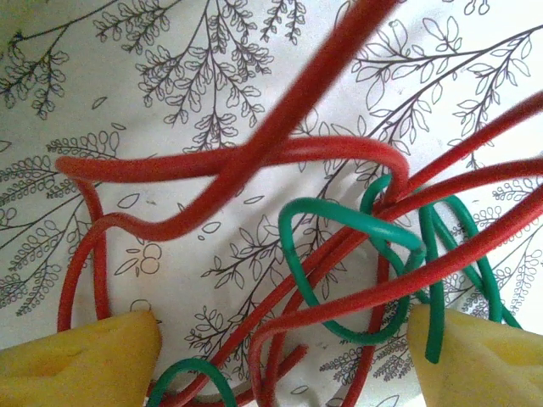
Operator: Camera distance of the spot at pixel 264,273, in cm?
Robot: 9.5 cm
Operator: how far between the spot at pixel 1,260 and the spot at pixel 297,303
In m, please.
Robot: 0.083 m
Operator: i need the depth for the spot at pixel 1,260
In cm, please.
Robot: 9.0 cm
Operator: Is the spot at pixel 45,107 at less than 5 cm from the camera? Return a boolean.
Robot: false
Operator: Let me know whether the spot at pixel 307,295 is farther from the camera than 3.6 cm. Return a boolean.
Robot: true
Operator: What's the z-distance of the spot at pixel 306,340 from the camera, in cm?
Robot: 9.7 cm
